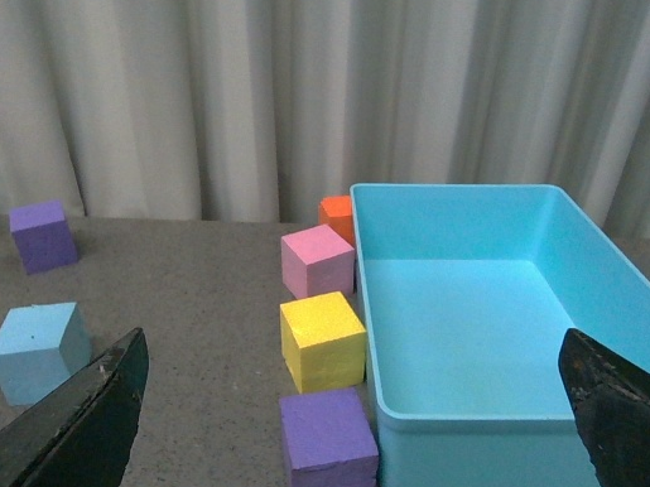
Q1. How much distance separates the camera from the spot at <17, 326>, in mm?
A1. 421

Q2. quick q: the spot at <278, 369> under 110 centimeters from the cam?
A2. yes

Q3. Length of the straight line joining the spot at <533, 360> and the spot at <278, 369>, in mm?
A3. 242

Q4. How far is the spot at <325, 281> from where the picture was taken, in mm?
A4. 536

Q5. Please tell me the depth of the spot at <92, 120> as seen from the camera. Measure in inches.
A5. 25.6

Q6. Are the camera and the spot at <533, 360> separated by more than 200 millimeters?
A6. yes

